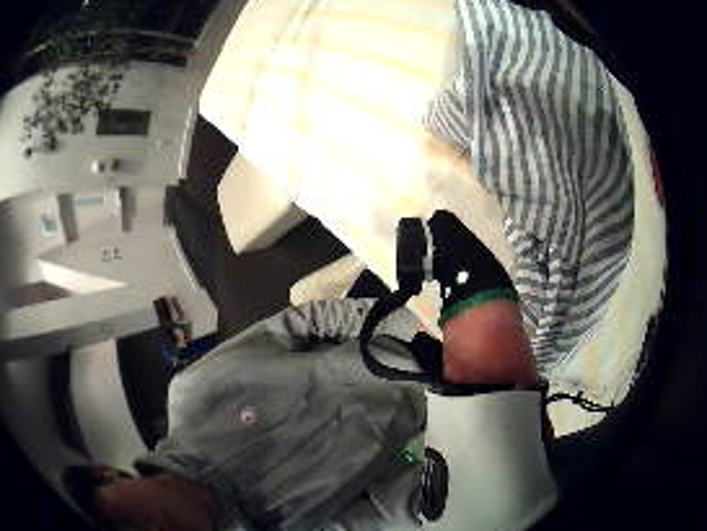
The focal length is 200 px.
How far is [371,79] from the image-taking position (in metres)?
0.169

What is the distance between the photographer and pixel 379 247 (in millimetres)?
220

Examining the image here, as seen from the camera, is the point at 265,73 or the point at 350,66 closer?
the point at 350,66

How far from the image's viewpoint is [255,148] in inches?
11.16

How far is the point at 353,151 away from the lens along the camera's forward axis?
20.5cm

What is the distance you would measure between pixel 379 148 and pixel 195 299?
270.4 centimetres

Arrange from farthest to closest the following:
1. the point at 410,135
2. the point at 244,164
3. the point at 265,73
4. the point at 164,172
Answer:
the point at 164,172 > the point at 244,164 > the point at 265,73 > the point at 410,135

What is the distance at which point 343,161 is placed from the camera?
0.703ft

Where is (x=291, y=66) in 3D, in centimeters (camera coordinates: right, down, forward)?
(-8.5, -30.9, 20.8)

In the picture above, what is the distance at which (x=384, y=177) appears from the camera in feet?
0.645

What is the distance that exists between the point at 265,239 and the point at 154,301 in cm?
195.9

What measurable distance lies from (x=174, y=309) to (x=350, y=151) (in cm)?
254.0

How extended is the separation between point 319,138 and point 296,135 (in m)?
0.045

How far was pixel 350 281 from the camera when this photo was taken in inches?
25.18

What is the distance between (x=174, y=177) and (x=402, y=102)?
3309mm

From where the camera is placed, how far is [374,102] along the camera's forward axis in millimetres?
177

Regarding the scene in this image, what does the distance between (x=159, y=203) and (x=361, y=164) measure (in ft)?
11.624

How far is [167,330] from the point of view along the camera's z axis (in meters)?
1.524

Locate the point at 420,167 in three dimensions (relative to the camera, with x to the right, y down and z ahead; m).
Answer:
(0.067, -0.093, 0.177)

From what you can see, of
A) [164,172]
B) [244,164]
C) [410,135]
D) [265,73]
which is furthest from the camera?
[164,172]

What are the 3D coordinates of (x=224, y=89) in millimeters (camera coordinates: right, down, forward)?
(-298, -423, 302)

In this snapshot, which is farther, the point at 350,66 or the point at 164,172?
the point at 164,172
